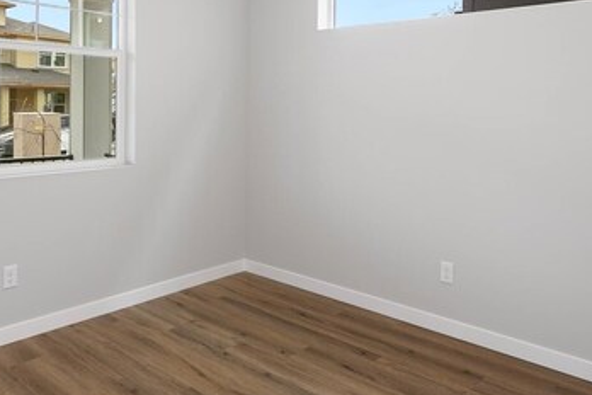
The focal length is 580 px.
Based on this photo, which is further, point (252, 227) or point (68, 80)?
point (252, 227)

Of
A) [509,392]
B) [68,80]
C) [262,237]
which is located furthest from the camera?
[262,237]

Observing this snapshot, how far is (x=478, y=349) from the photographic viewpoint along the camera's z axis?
3454mm

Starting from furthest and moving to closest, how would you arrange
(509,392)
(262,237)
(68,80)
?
1. (262,237)
2. (68,80)
3. (509,392)

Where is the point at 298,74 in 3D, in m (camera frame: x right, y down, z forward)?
(0.01, -0.92, 4.33)

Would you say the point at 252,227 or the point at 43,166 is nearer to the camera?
the point at 43,166

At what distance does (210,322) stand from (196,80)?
178 cm

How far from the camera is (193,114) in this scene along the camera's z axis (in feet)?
14.0

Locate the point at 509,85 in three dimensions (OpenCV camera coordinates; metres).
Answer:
(1.16, -0.61, 3.30)

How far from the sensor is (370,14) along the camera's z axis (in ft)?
13.0

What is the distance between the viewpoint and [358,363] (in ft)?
10.5

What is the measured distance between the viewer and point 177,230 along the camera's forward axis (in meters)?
4.26

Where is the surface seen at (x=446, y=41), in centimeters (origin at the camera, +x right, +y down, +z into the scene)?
(88, -92, 354)

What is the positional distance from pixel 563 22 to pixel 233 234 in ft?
9.07

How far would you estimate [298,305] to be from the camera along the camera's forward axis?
409 centimetres

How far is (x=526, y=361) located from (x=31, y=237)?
2900 mm

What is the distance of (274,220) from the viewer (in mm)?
4614

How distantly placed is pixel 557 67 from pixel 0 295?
3.28 m

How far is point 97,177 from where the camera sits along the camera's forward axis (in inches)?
145

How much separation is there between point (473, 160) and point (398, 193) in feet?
1.78

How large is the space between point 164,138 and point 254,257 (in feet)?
4.30

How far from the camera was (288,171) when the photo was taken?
4479 millimetres

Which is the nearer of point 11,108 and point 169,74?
point 11,108
